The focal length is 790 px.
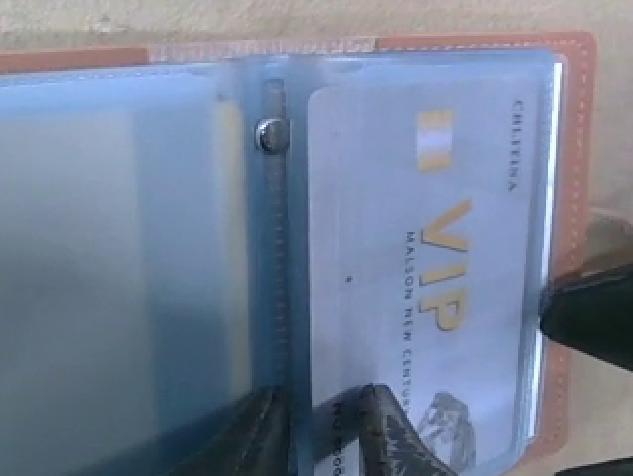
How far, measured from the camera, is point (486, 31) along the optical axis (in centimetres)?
16.6

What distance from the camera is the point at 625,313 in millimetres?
165

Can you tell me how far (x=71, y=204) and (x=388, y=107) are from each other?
0.185 feet

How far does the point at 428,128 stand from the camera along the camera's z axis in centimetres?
14.5

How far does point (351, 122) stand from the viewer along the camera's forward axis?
5.44 inches

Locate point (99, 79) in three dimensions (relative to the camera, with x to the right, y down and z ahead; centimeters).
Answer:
(-3.1, -2.3, 11.6)

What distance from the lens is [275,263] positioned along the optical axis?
14.4 cm

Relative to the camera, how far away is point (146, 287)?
129 millimetres

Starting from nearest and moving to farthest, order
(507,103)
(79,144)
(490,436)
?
1. (79,144)
2. (507,103)
3. (490,436)

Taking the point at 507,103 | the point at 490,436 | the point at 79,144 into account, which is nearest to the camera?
the point at 79,144

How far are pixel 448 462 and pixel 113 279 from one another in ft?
0.281

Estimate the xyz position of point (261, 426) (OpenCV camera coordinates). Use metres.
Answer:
(-0.008, 0.028, 0.117)

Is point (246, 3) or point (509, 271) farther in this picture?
point (509, 271)

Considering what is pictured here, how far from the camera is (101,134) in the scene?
0.118m

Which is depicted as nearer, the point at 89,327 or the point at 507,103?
the point at 89,327

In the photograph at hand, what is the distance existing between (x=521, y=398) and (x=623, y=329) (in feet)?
0.091

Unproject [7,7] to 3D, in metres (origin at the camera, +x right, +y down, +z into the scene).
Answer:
(-0.044, -0.033, 0.115)

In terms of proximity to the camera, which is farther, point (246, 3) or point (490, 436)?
point (490, 436)

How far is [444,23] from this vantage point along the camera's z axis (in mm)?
159

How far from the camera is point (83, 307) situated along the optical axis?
124 millimetres

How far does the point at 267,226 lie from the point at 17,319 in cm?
4.5

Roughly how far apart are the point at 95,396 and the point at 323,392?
0.140ft
